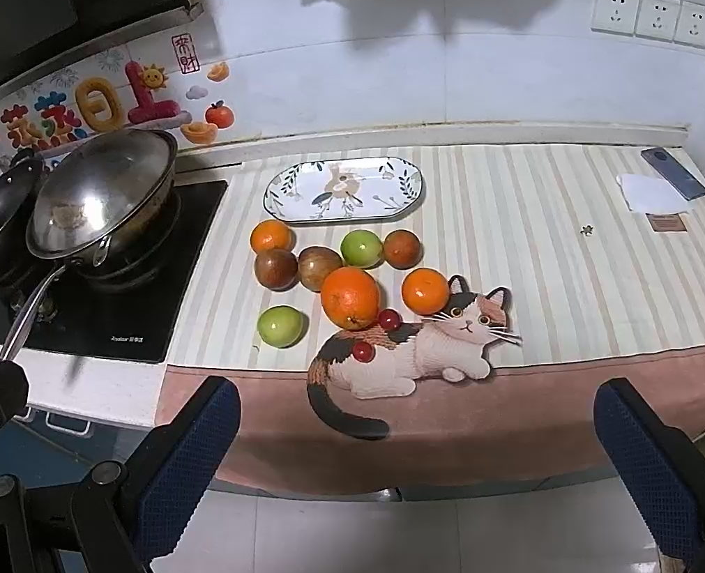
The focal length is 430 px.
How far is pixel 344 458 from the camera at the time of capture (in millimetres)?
522

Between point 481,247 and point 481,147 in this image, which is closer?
point 481,247

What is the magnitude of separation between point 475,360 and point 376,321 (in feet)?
0.461

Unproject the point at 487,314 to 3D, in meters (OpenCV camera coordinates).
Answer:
(0.179, 0.039, 0.555)

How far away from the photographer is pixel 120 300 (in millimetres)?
668

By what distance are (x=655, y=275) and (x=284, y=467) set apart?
619 mm

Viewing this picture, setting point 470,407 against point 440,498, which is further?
point 440,498

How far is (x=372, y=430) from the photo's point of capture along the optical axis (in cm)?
48.6

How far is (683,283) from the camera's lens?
51.7 centimetres

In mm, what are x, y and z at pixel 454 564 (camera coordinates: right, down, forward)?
(248, 779, 986)

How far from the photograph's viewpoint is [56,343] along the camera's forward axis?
2.082ft

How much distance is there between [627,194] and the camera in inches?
25.21

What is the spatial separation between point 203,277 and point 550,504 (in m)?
1.088

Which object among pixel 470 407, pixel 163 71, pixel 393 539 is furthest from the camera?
pixel 393 539

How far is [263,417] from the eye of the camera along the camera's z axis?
0.517 metres

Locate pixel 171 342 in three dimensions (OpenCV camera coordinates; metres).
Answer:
(-0.275, 0.087, 0.609)

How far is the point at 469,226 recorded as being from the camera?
655mm

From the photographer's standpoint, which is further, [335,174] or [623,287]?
[335,174]

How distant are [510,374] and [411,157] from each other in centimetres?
46.2

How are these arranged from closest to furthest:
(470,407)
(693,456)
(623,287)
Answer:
1. (693,456)
2. (470,407)
3. (623,287)

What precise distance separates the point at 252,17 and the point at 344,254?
0.437 metres

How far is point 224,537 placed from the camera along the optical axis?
112.3 centimetres

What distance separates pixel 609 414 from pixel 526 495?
1.206 m
